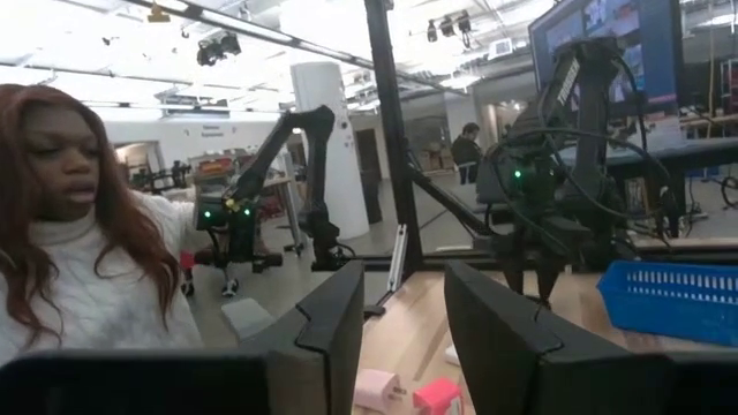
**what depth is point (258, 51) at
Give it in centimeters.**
410.4

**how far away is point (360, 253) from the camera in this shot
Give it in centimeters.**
98.3

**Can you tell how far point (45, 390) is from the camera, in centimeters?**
3.6

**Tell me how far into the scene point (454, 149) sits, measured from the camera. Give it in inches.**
170.9

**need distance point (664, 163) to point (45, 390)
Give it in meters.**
1.374

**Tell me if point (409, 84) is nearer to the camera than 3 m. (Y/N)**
N

